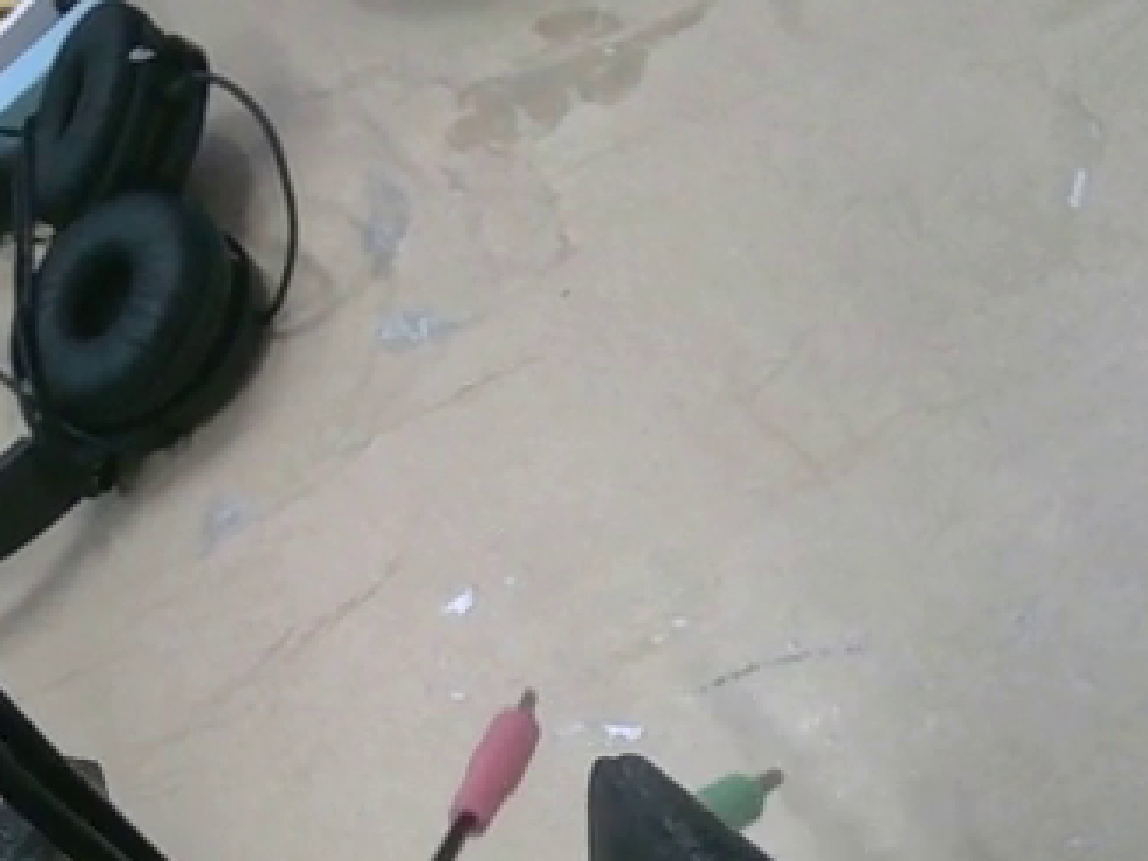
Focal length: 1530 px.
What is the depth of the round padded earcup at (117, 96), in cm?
44.4
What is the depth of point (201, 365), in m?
0.408
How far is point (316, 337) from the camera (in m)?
0.412
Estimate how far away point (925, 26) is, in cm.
33.9
